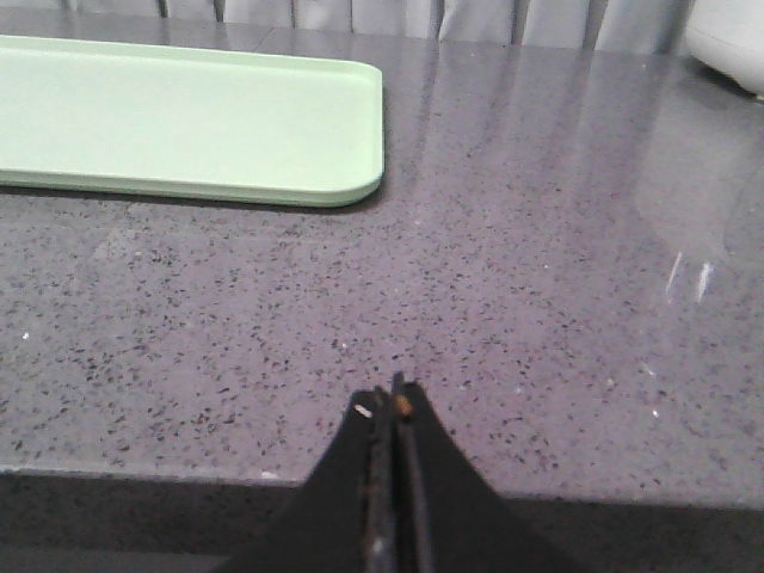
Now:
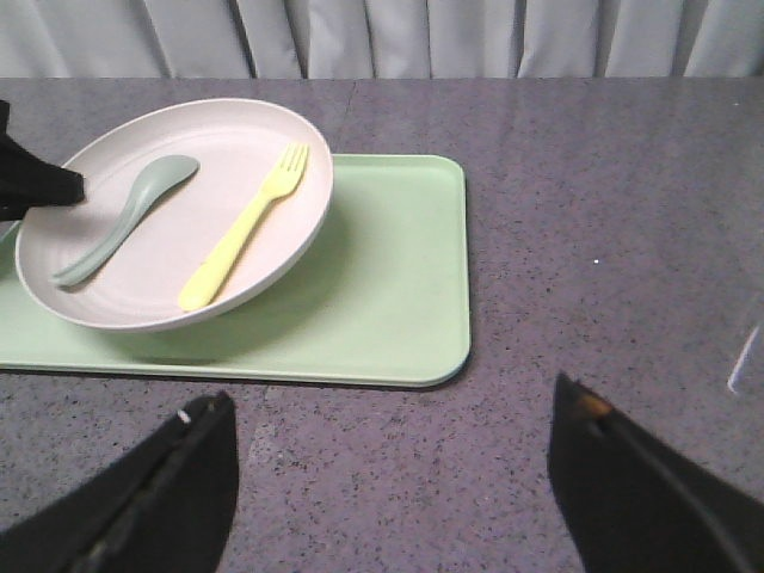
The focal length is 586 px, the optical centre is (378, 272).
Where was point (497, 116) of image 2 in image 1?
[417, 57]
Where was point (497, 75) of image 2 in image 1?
[418, 36]
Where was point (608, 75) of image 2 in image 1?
[524, 44]
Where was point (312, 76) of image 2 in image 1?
[227, 20]
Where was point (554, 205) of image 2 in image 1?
[474, 108]
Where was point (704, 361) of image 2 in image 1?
[634, 205]
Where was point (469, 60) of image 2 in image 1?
[391, 21]
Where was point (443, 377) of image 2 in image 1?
[350, 193]
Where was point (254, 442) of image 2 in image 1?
[105, 242]
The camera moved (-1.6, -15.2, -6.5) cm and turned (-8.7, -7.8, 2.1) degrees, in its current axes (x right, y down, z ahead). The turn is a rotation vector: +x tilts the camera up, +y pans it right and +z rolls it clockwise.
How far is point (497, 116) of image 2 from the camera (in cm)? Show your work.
Match in image 1: (417, 57)
Lens distortion: small
With the camera's turn undone = (417, 57) rotated by (8.7, 7.8, -2.1) degrees = (494, -59)
Disparity in y = -59 - 116 = -175 px
Pixels from centre = -59 - 272 = -331 px
Depth = (focal length * move down - pixels from centre * move ahead) / disparity = (586 * (-15.2) - (-331) * (-6.5)) / (-175) = (-8907.2 - 2151.5) / (-175) = -11058.7 / (-175) = 63.2 cm
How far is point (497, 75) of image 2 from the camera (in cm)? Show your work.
Match in image 1: (418, 36)
Lens distortion: small
With the camera's turn undone = (418, 36) rotated by (8.7, 7.8, -2.1) degrees = (495, -84)
Disparity in y = -84 - 75 = -159 px
Pixels from centre = -84 - 272 = -356 px
Depth = (focal length * move down - pixels from centre * move ahead) / disparity = (586 * (-15.2) - (-356) * (-6.5)) / (-159) = (-8907.2 - 2314) / (-159) = -11221.2 / (-159) = 70.6 cm
